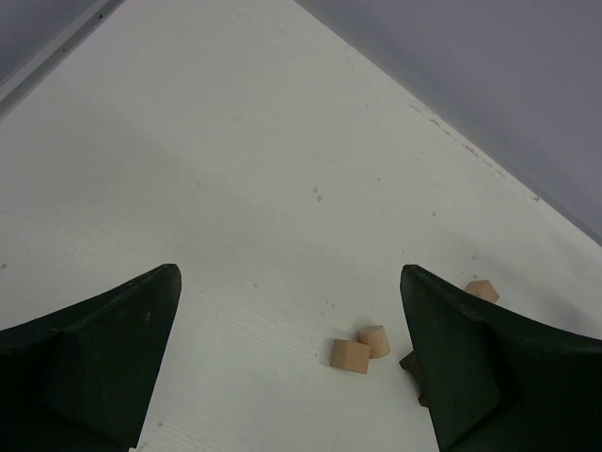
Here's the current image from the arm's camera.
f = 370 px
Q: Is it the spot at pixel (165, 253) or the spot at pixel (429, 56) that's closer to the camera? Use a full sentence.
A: Between the spot at pixel (165, 253) and the spot at pixel (429, 56), the lens is nearest to the spot at pixel (165, 253).
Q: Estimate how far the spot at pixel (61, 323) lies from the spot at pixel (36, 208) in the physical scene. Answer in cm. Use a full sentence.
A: The estimated distance from the spot at pixel (61, 323) to the spot at pixel (36, 208) is 31.1 cm.
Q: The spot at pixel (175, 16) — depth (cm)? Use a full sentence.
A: The z-distance from the camera to the spot at pixel (175, 16) is 43.5 cm.
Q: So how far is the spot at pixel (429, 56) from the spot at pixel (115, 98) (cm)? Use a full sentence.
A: The segment joining the spot at pixel (429, 56) and the spot at pixel (115, 98) has a length of 43.6 cm.
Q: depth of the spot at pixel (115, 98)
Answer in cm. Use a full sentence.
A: The spot at pixel (115, 98) lies at roughly 38.3 cm from the camera.
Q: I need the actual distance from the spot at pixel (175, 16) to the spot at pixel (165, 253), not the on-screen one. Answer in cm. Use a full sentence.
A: Going straight from the spot at pixel (175, 16) to the spot at pixel (165, 253) covers 28.8 cm.
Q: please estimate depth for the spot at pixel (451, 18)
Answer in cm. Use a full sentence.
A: The scene depth at the spot at pixel (451, 18) is 49.0 cm.
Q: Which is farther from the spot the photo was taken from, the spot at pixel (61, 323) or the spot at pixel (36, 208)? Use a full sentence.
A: Seen from the camera, of the spot at pixel (61, 323) and the spot at pixel (36, 208) the further one is the spot at pixel (36, 208).
